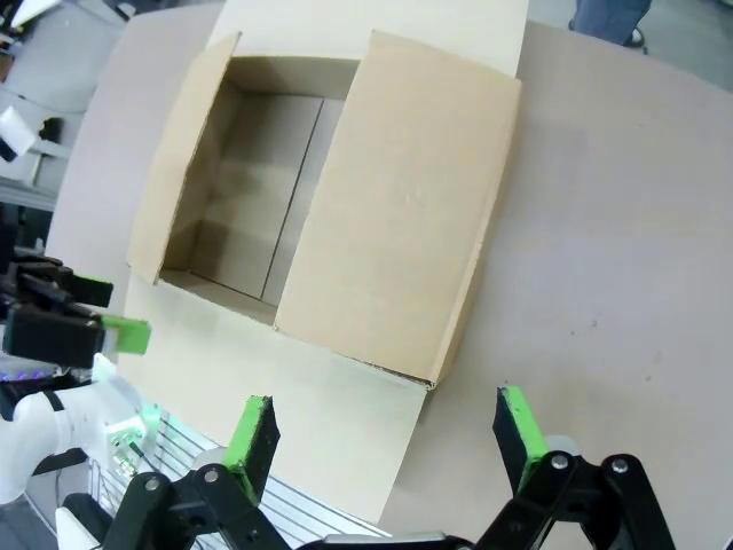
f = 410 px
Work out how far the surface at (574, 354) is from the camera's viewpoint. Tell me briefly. The surface at (574, 354) lies at roughly 34.8 centimeters from the camera.
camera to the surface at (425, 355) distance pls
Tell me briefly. Relative to the camera, the surface at (425, 355) sits at a depth of 28.7 centimeters.
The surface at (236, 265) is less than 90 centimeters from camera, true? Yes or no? yes
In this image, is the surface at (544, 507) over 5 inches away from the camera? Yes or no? no
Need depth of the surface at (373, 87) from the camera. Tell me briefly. The depth of the surface at (373, 87) is 27.4 centimeters.
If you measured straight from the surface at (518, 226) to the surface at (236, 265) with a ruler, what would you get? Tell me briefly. distance from the surface at (518, 226) to the surface at (236, 265) is roughly 31.2 centimeters
